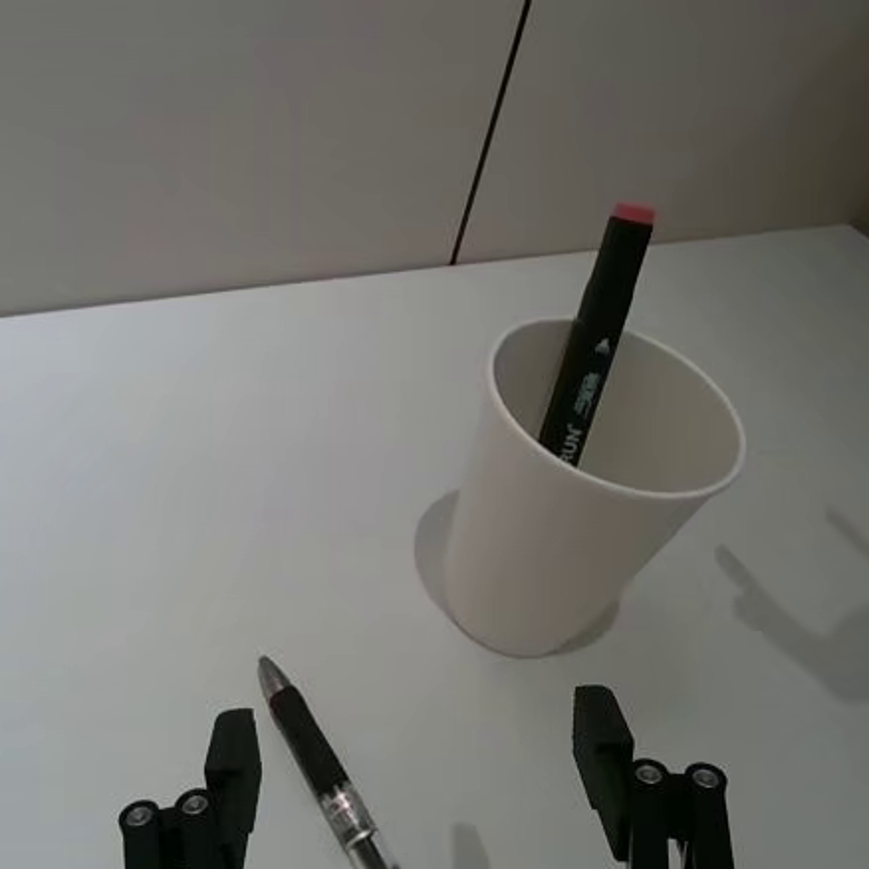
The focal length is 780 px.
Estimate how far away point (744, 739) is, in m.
0.304
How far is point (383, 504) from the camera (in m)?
0.344
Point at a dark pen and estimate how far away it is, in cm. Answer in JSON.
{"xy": [324, 770], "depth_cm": 24.9}
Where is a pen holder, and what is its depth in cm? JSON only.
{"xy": [540, 558], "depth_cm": 25.5}
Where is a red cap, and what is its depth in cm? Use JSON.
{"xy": [633, 213], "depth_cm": 25.3}
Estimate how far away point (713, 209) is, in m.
0.591
